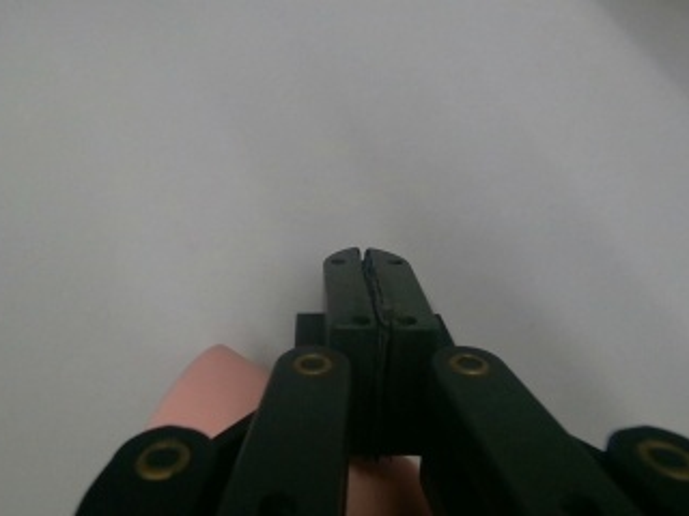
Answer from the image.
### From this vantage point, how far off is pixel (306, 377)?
~6.8 cm.

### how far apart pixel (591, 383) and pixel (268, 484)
~10.9 cm.

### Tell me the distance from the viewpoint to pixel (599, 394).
~12.7 cm.

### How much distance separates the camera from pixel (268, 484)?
~4.9 cm.

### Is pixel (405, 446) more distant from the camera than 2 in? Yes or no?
Yes.

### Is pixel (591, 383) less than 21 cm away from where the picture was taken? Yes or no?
Yes.

